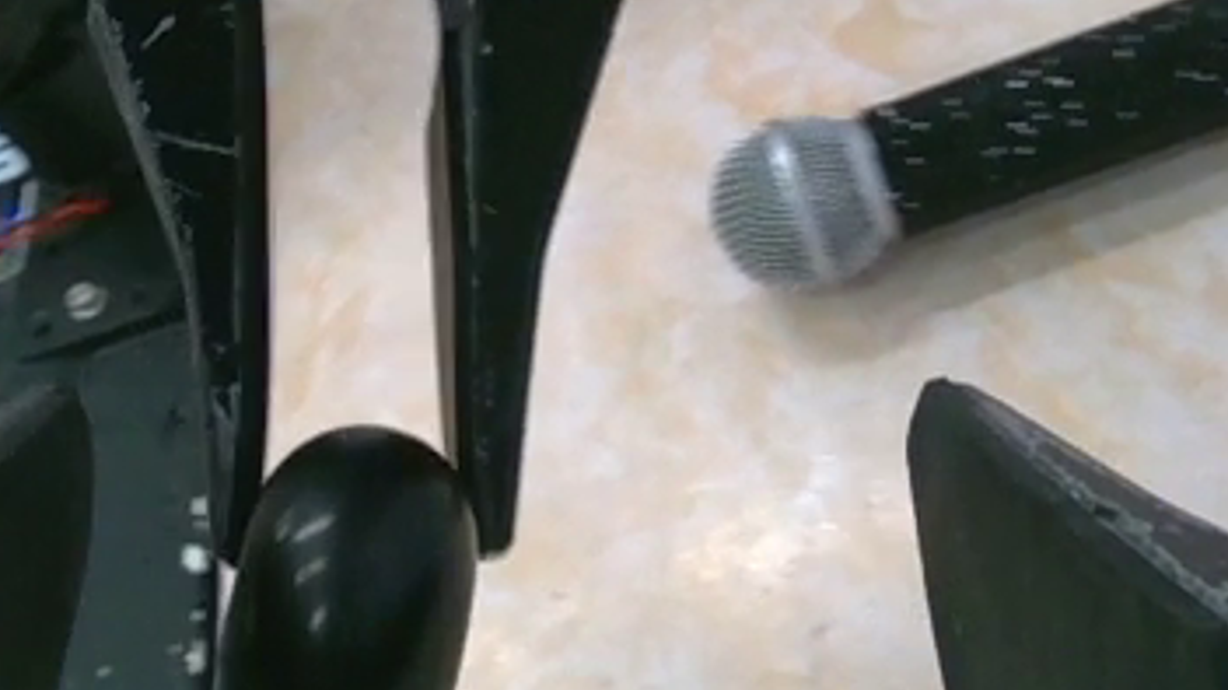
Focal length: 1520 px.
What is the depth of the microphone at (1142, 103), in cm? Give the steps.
Physical span ≈ 3.7 cm
Opposite edges: (1115, 24), (1159, 153)
Span in pixels = √((1159 − 1115)² + (153 − 24)²) = 136 px
Depth = focal length × physical span / span in pixels = 1520 × 3.7 / 136 = 41.4 cm
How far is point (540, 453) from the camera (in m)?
0.453
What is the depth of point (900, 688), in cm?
37.2
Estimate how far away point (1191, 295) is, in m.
0.403
